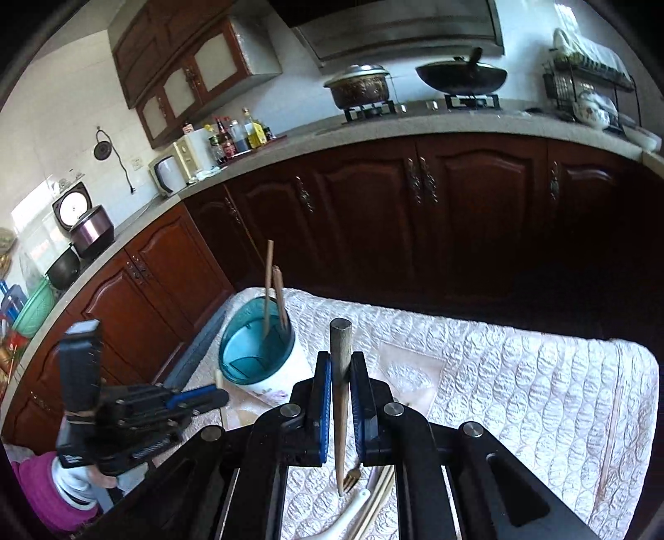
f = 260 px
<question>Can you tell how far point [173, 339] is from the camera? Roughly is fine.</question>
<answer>~120 centimeters</answer>
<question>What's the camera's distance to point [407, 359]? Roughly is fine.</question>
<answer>~35 centimeters</answer>
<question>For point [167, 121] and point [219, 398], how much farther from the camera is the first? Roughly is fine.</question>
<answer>~88 centimeters</answer>
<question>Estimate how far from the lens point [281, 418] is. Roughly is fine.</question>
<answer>~8 centimeters</answer>
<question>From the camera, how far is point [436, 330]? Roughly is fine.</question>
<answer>~34 centimeters</answer>
